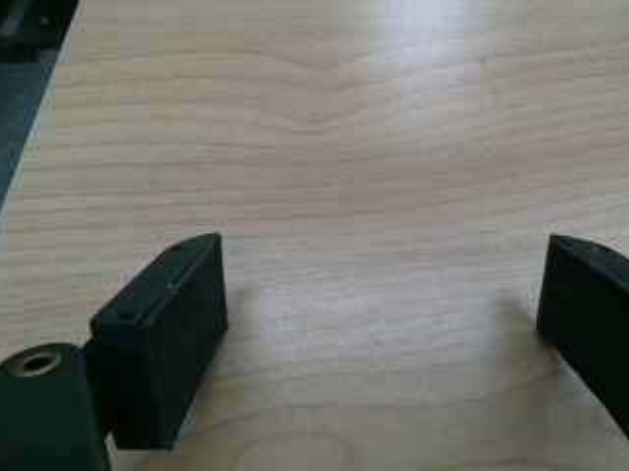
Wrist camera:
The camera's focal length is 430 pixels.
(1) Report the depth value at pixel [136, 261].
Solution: Measured from the camera, pixel [136, 261] is 4.5 inches away.
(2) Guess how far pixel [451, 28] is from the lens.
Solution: Pixel [451, 28] sits 6.1 inches from the camera.
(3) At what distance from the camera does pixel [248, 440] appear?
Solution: The distance from the camera to pixel [248, 440] is 3.7 inches.
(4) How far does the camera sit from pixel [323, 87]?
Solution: Pixel [323, 87] lies at roughly 5.6 inches from the camera.
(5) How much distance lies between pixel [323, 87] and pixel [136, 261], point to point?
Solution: A straight line from pixel [323, 87] to pixel [136, 261] would be 3.1 inches long.
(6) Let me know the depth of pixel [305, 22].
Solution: The camera's distance to pixel [305, 22] comes out to 6.3 inches.
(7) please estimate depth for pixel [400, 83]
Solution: In camera coordinates, pixel [400, 83] has a depth of 5.6 inches.
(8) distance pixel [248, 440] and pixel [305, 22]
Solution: distance from pixel [248, 440] to pixel [305, 22] is roughly 5.6 inches
